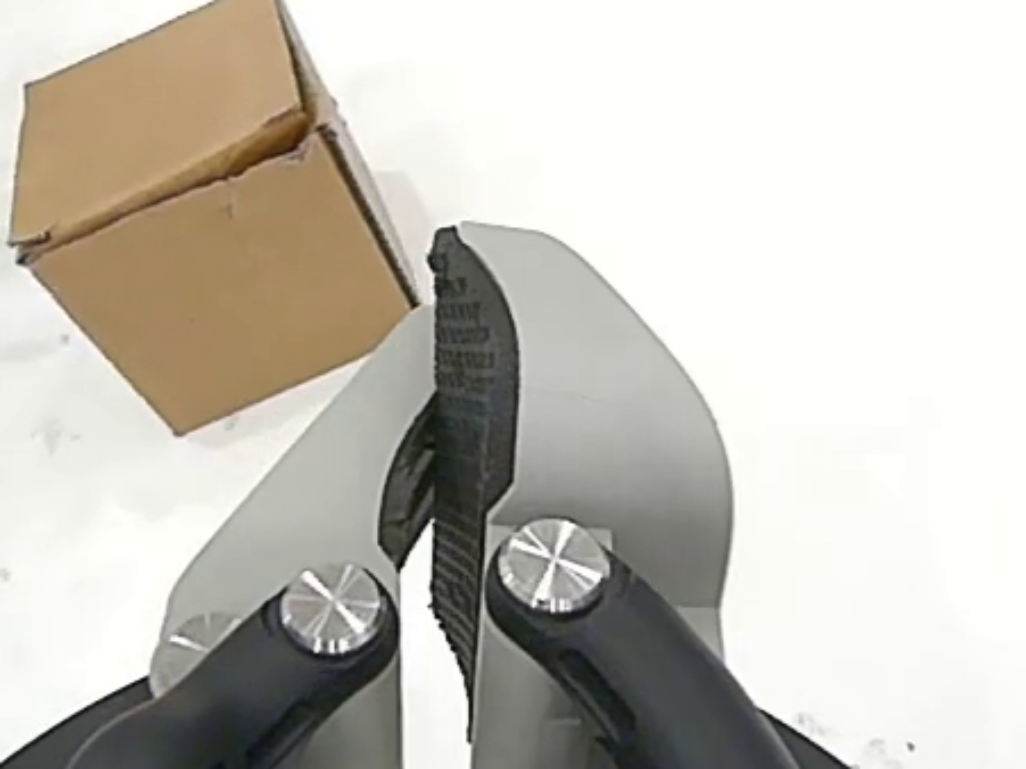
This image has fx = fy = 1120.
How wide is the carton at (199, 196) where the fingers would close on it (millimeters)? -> Around 85 mm.
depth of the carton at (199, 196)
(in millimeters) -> Around 276 mm.
